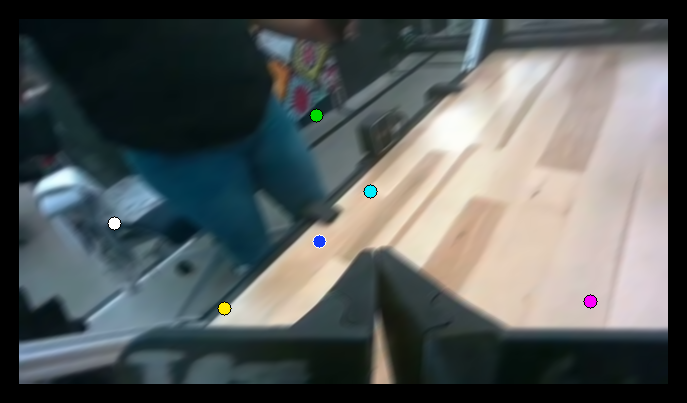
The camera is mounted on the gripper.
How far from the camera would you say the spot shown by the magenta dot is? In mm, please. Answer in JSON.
{"answer_mm": 234}
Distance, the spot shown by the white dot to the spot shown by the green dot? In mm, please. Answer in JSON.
{"answer_mm": 1884}
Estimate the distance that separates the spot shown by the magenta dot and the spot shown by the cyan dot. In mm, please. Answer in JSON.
{"answer_mm": 237}
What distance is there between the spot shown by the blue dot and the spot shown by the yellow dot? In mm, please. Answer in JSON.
{"answer_mm": 113}
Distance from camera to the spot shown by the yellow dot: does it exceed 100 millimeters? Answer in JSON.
{"answer": true}
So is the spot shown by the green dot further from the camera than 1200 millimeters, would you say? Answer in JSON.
{"answer": true}
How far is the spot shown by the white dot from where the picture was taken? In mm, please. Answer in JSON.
{"answer_mm": 1114}
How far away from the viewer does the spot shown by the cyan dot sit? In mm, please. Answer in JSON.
{"answer_mm": 401}
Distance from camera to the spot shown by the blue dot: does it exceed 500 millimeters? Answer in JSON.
{"answer": false}
